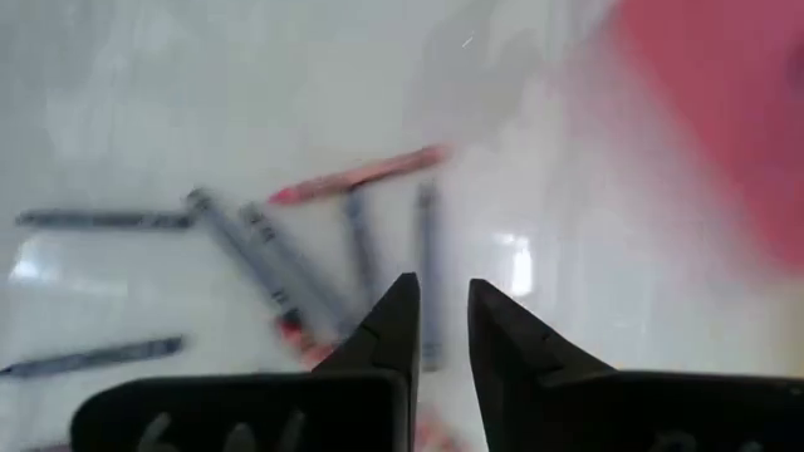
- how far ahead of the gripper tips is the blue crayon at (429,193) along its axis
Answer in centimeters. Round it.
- 12 centimeters
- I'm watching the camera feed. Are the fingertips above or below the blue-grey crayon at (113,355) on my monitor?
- Above
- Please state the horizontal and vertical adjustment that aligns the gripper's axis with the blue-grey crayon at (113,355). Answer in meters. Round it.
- 0.17 meters left; 0.08 meters down
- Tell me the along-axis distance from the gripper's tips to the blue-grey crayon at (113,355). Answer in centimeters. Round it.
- 8 centimeters
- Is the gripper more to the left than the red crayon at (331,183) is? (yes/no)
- No
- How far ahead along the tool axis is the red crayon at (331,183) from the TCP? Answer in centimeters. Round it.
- 12 centimeters
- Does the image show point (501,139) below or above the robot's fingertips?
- Above
